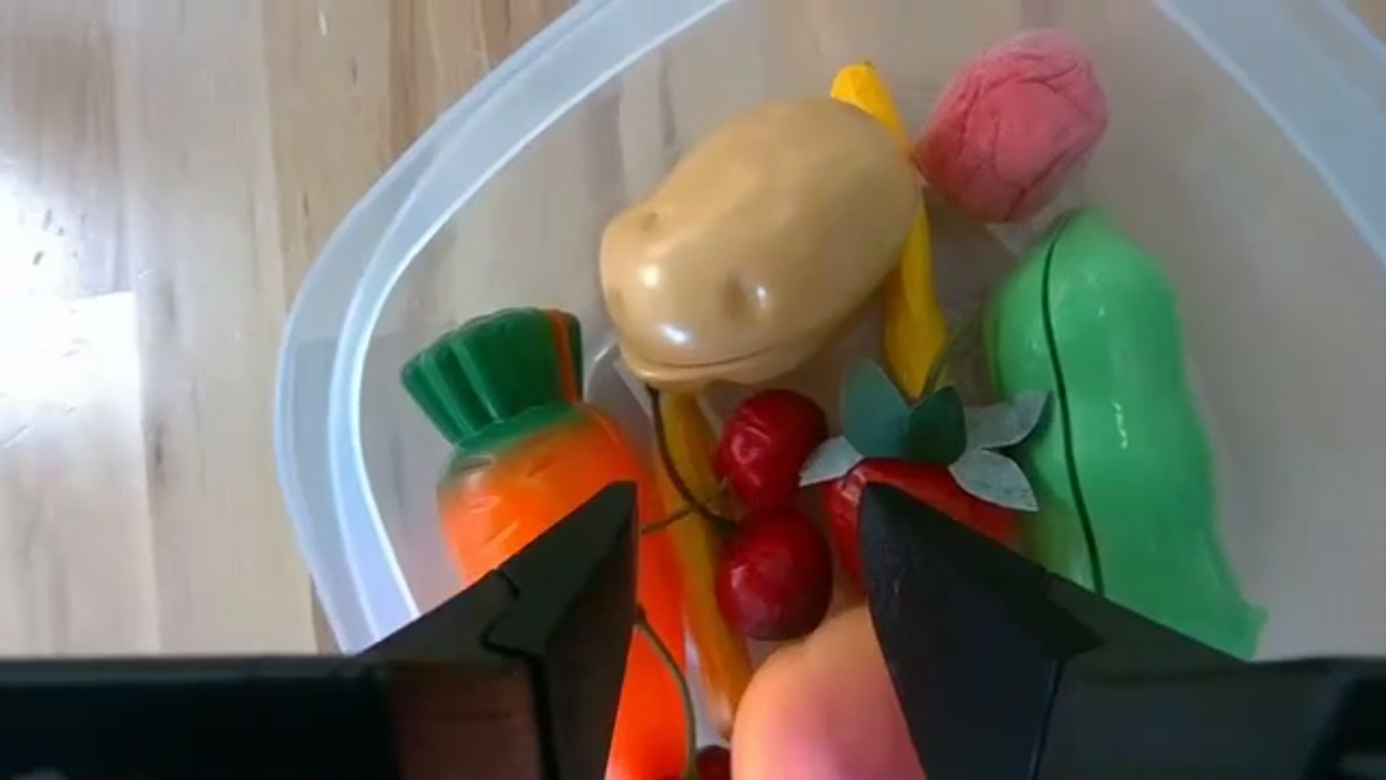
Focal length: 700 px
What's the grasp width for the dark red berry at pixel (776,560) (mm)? Just about 20 mm.
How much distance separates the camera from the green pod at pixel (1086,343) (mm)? Looks like 114 mm.
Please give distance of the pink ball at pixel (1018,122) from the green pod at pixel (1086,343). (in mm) My estimate is 40 mm.
